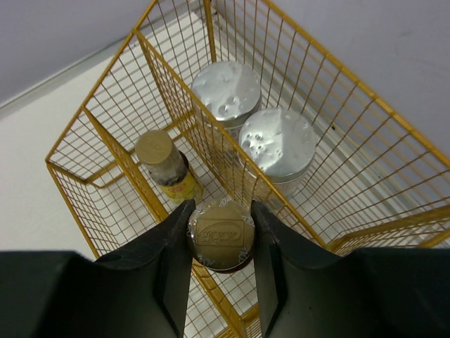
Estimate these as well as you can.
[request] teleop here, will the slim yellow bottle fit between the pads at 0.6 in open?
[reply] Nope
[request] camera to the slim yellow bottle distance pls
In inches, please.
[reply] 4.2
